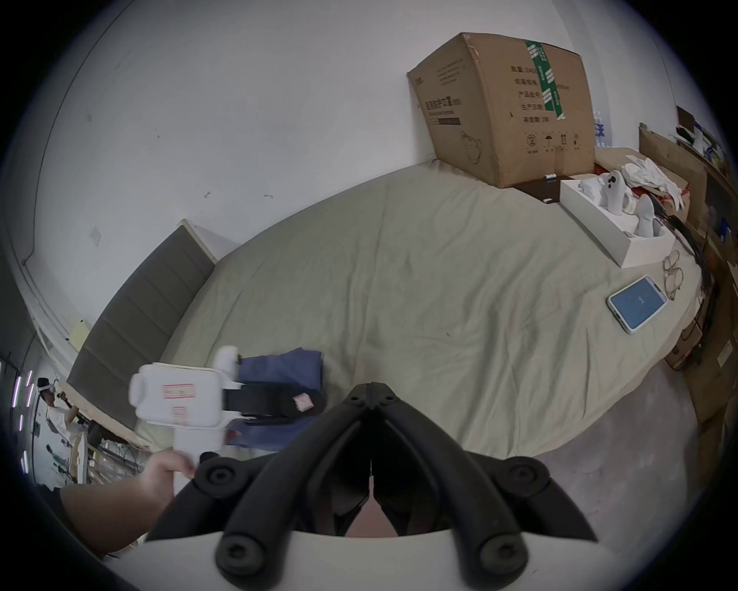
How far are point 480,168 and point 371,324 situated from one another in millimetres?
667

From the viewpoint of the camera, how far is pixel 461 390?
0.787 feet

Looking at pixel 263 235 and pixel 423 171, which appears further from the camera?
pixel 263 235

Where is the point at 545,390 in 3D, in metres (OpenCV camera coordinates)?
(0.214, 0.114, 0.191)

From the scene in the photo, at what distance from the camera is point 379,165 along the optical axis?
3.316 ft

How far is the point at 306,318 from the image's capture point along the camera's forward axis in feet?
1.443

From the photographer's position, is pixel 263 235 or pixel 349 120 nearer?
pixel 349 120

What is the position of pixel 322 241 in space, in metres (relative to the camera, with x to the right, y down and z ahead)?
(-0.148, -0.175, 0.677)

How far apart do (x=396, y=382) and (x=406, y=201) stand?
584 mm

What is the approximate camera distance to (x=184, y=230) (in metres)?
1.005

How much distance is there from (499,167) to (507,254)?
36.6 centimetres

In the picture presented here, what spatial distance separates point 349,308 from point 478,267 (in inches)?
9.92

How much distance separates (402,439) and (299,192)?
1.228 meters

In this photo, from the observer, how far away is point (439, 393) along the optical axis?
0.248 m

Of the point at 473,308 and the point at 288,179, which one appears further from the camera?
the point at 288,179

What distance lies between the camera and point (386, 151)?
0.962 meters

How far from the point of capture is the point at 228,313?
1.982ft

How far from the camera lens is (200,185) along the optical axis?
913 millimetres

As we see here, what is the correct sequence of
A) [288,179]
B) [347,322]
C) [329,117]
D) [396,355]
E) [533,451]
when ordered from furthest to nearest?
1. [288,179]
2. [329,117]
3. [347,322]
4. [396,355]
5. [533,451]

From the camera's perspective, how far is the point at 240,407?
6.41 inches

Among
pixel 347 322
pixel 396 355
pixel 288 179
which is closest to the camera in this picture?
pixel 396 355

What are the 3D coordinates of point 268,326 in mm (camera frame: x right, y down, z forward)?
(-235, 72, 472)

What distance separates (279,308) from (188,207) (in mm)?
1173
